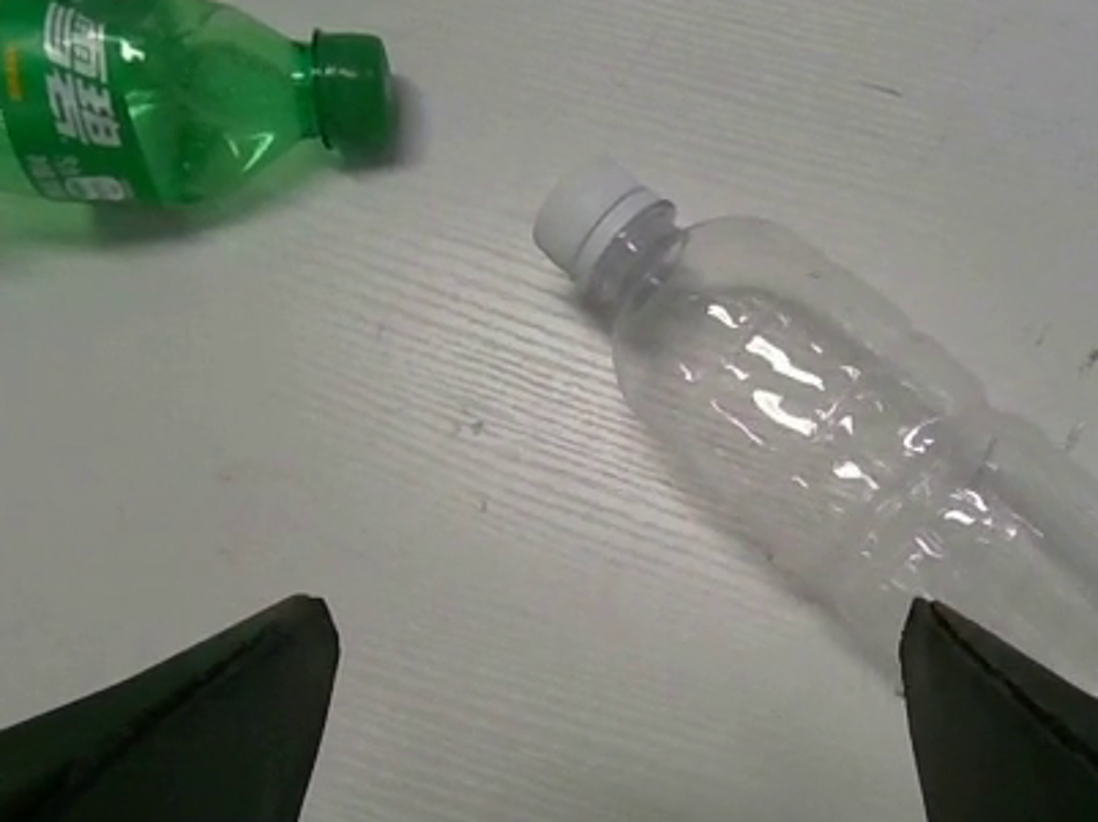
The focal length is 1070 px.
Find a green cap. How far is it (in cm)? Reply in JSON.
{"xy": [348, 64], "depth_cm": 29.3}
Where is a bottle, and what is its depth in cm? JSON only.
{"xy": [853, 449], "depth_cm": 29.7}
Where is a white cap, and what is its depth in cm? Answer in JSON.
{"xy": [585, 214], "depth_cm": 26.4}
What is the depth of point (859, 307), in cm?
30.1
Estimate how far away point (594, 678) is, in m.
0.296
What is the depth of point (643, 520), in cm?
30.0
